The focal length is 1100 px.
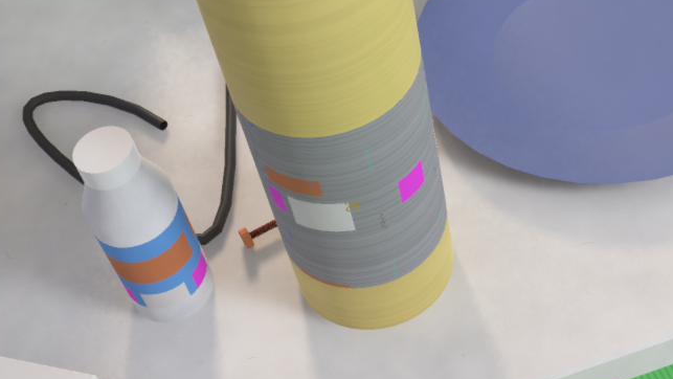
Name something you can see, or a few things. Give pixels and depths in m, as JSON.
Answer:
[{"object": "bolt", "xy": [255, 232], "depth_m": 0.629}, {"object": "bottle", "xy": [141, 226], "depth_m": 0.546}, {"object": "plate", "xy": [610, 48], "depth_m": 0.675}]

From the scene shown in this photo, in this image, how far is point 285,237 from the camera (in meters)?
0.552

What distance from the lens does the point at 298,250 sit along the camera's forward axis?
21.57 inches

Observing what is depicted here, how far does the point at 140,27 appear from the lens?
2.532 feet

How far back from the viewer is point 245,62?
0.441m

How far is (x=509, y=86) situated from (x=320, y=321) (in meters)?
0.192

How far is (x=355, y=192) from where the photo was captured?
495 mm

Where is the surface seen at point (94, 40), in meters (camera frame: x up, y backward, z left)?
(0.105, -0.772, 0.170)

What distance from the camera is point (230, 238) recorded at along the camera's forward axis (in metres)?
0.639

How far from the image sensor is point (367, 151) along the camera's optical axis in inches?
18.78

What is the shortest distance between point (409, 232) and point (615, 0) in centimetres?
26.2

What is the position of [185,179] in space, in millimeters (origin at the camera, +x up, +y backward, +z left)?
(6, -674, 92)

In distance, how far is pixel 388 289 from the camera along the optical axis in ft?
1.827
